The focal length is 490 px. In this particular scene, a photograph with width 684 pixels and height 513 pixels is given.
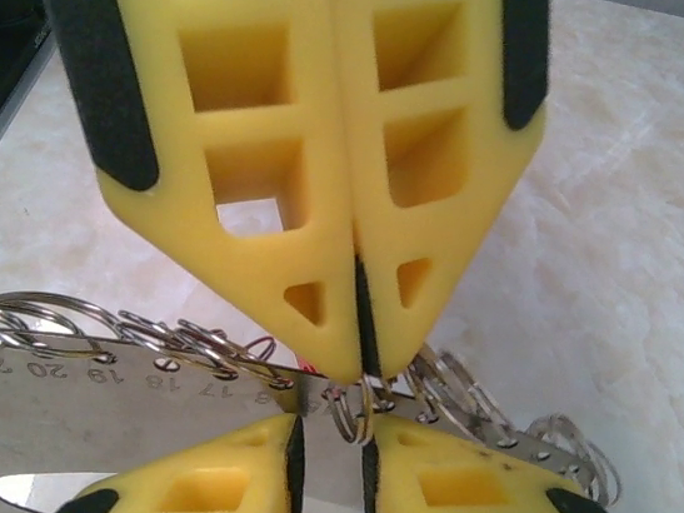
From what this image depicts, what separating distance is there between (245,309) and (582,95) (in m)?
0.472

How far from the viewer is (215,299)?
0.250 m

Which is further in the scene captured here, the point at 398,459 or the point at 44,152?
the point at 44,152

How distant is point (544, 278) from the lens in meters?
0.306

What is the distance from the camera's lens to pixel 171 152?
4.9cm

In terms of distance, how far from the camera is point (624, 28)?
21.47 inches

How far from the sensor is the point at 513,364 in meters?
0.266

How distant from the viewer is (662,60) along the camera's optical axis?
0.516 m

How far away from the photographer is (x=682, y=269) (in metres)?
0.337

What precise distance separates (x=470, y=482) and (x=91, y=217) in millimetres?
252

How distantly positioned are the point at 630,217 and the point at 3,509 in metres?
0.396

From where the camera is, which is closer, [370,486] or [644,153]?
[370,486]

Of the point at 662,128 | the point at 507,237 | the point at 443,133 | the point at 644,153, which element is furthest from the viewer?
the point at 662,128

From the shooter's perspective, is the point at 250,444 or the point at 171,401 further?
the point at 171,401

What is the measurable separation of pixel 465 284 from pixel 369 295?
24.1 centimetres

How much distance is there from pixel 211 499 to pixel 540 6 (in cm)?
7.9

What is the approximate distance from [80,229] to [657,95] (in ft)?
1.667

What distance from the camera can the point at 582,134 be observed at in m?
0.406

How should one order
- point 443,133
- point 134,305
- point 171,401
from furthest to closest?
point 134,305
point 171,401
point 443,133

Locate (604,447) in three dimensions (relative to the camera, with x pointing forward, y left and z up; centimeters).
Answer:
(24.9, -13.3, -9.6)

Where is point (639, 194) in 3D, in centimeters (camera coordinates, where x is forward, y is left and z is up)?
(37.5, -22.6, 4.7)

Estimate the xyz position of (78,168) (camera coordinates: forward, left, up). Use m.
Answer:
(0.279, 0.152, 0.051)

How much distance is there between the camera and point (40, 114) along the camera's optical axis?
0.296 meters
